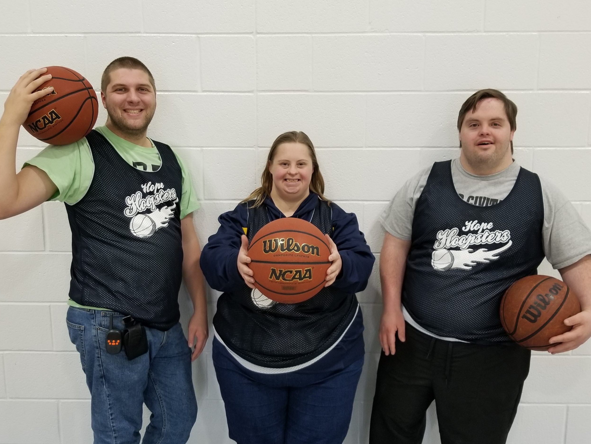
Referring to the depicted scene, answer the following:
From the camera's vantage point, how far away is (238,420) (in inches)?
62.9

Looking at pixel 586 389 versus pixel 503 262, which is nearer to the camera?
pixel 503 262

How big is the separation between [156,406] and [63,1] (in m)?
1.65

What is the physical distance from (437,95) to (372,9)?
1.42 ft

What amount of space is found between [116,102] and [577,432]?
2419mm

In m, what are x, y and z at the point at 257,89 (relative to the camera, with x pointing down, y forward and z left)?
(-0.55, 1.79, 0.16)

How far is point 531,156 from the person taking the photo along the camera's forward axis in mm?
1806

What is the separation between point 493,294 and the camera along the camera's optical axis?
5.14 ft

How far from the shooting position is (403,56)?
5.76 feet

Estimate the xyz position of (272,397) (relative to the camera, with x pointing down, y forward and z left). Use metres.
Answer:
(0.64, 1.57, 0.08)

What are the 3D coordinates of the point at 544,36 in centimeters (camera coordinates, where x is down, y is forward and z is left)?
(-74, 173, -99)

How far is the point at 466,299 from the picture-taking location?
158 centimetres

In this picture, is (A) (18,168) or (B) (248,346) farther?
(A) (18,168)

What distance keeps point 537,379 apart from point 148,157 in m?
1.94

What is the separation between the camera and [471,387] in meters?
1.60

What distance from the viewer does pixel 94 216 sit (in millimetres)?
1523

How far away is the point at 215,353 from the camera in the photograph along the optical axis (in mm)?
1649

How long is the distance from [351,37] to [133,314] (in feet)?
4.43

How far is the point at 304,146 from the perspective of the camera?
1.62 metres

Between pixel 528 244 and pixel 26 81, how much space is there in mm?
1785
